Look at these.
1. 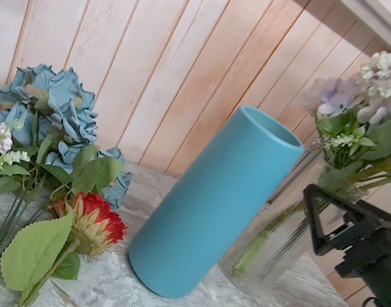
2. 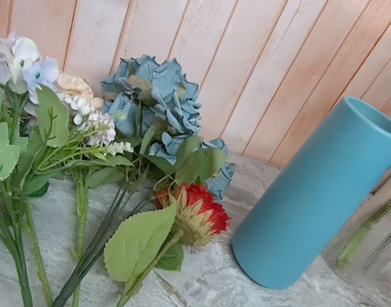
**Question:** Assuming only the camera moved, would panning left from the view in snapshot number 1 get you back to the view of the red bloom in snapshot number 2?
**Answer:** yes

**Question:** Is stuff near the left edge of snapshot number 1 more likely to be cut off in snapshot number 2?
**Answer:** no

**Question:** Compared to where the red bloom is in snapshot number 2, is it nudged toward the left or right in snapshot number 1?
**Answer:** left

